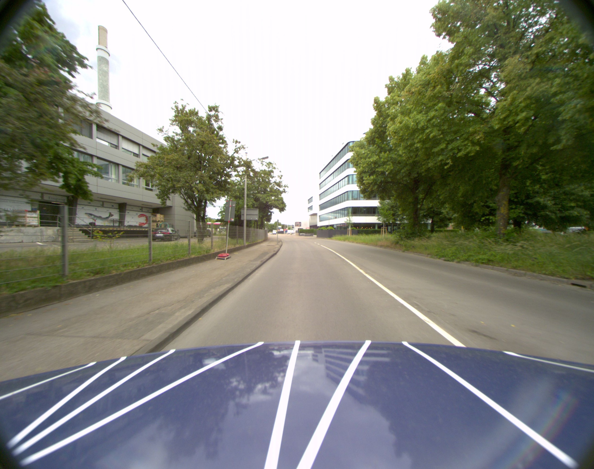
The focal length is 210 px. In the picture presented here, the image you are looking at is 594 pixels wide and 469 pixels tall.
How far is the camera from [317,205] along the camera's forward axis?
78240mm

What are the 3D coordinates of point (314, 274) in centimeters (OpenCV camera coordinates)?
(71, 162, 901)

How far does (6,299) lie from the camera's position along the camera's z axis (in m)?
3.61

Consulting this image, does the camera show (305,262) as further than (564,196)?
No

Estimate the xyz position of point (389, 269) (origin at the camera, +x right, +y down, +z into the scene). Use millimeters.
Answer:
(4284, 1545, 9757)

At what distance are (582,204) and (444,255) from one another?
44.2ft

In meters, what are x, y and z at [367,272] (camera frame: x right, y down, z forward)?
(3.10, 1.58, 9.31)

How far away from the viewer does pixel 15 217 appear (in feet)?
11.8

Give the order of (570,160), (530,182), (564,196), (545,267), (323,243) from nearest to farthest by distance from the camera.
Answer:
(545,267), (570,160), (530,182), (564,196), (323,243)

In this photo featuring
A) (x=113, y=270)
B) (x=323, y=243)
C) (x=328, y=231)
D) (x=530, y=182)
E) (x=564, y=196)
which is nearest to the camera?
(x=113, y=270)

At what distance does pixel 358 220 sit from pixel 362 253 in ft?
101

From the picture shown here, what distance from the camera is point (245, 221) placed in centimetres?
1847

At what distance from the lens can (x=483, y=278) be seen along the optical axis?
26.2 ft

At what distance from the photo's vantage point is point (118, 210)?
24.7 meters

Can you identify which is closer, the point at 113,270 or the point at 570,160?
the point at 113,270

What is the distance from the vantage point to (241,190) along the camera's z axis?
31.9m

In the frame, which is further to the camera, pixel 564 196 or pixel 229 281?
pixel 564 196

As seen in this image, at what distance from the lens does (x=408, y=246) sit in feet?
53.0

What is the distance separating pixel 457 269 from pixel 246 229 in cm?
1574

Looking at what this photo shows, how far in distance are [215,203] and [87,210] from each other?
18.8 m

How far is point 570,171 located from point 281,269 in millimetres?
14268

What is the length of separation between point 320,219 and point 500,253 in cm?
6325

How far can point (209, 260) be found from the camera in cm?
1105
